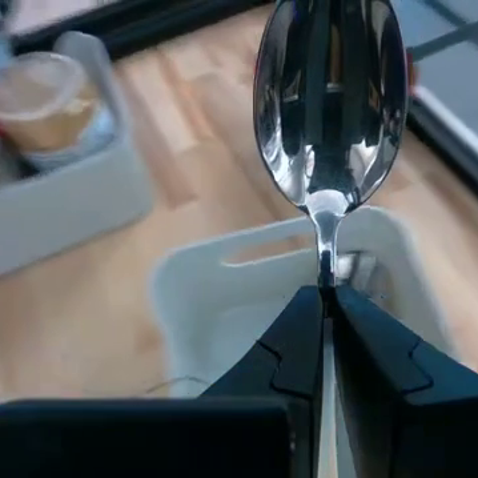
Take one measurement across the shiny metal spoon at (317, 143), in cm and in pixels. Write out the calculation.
Actual size ≈ 3.6 cm
Opposite edges: (258, 143), (398, 143)
Apparent size = 398 - 258 = 140 px
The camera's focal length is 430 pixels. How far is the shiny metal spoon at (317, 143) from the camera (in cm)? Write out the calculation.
Depth = focal length × actual size / apparent size = 430 × 3.6 / 140 = 11.1 cm
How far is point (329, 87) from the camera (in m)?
0.107
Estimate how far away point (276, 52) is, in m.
0.110
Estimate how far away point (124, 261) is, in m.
0.320
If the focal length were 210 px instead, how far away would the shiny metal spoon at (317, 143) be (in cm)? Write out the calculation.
Depth = focal length × actual size / apparent size = 210 × 3.6 / 140 = 5.4 cm
